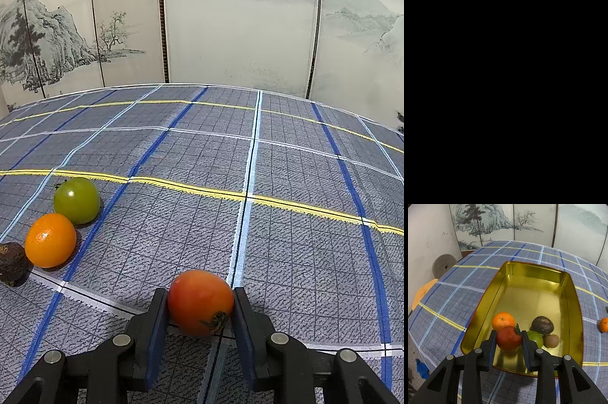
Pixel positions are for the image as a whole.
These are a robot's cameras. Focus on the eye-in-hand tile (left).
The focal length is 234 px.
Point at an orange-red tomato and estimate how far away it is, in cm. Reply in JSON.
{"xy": [200, 302], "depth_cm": 10.0}
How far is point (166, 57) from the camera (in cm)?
63.9
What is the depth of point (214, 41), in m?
0.561
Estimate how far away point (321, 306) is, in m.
0.121
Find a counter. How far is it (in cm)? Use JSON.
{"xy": [314, 204], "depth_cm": 17.6}
